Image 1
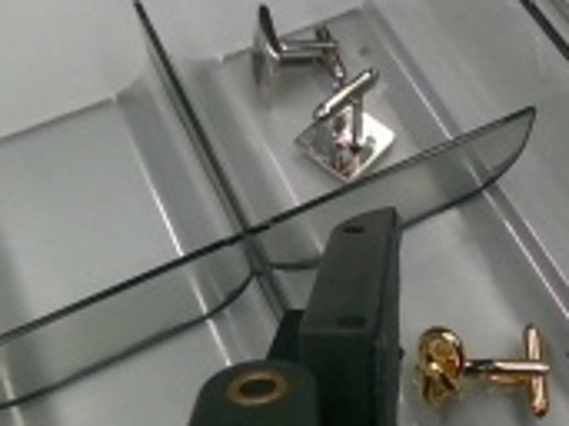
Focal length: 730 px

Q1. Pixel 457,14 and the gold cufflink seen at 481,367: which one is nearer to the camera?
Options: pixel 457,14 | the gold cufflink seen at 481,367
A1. the gold cufflink seen at 481,367

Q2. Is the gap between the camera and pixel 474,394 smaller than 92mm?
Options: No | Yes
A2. No

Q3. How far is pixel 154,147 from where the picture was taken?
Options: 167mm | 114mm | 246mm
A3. 167mm

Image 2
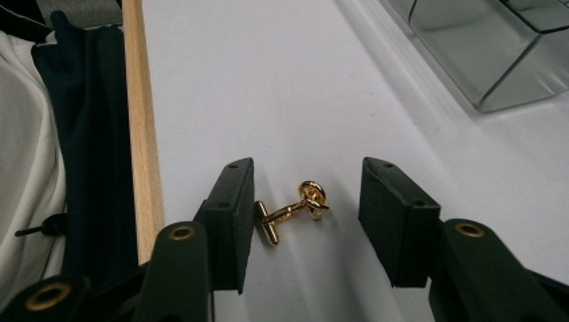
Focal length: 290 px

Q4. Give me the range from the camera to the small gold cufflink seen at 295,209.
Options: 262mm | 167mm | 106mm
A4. 106mm

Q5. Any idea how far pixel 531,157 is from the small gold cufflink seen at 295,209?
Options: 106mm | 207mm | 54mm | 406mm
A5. 106mm

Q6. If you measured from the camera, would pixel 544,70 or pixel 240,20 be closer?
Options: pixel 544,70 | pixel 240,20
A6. pixel 544,70

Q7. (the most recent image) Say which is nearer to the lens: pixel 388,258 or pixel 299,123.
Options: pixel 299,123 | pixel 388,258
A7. pixel 388,258

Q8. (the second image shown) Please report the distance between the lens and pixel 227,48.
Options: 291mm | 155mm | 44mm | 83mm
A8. 155mm

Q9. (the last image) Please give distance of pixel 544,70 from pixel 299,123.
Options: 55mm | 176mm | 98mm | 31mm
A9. 98mm

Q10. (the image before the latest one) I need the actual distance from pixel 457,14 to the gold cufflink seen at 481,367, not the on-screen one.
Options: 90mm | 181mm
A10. 90mm

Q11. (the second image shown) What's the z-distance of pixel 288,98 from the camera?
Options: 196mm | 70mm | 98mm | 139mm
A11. 139mm

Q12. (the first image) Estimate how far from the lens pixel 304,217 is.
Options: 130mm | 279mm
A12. 130mm

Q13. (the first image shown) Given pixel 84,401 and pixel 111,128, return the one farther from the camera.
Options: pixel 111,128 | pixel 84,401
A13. pixel 111,128

